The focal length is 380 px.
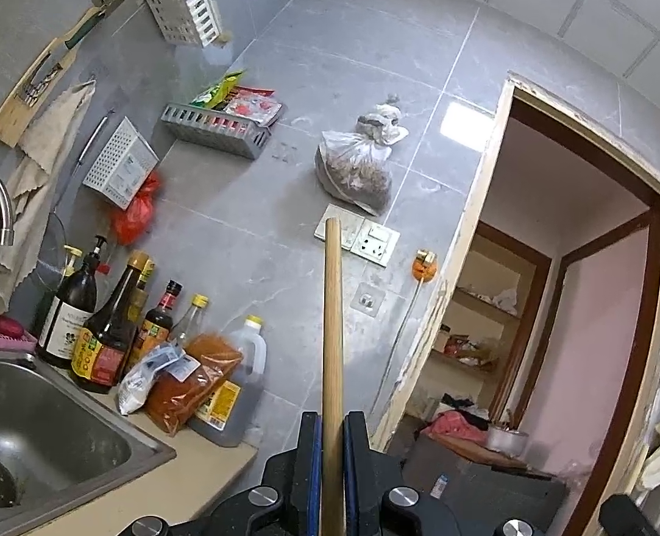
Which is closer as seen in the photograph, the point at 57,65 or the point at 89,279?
the point at 57,65

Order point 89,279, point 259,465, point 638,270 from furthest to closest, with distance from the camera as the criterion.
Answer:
point 638,270 > point 259,465 > point 89,279

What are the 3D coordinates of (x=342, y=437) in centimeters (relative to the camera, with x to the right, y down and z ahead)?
(0.4, 5.2, 10.8)

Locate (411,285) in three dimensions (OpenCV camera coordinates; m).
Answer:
(0.173, 0.035, 0.784)

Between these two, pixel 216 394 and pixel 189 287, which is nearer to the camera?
pixel 216 394

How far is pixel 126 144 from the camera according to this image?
2.128 feet

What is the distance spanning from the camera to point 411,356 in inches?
29.46

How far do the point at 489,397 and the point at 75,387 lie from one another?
203.1 centimetres

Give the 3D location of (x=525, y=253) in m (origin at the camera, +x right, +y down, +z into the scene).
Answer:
(1.183, -0.123, 2.061)

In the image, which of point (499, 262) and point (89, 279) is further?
point (499, 262)

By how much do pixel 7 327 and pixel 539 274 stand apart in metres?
2.406

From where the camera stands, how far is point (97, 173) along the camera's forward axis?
0.631 m

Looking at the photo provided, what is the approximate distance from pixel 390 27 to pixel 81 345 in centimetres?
117.3

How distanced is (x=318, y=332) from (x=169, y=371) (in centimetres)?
30.7

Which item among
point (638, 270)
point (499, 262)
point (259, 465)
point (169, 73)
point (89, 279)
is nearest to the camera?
point (89, 279)

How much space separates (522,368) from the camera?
1851mm

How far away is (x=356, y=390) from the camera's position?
72.8cm

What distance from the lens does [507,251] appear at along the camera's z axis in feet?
6.878

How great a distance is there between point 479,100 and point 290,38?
22.73 inches

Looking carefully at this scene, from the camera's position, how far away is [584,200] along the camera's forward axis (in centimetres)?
172.3

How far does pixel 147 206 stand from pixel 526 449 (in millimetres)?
1822

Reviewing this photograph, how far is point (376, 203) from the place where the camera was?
0.796m

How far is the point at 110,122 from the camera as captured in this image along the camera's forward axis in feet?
2.092
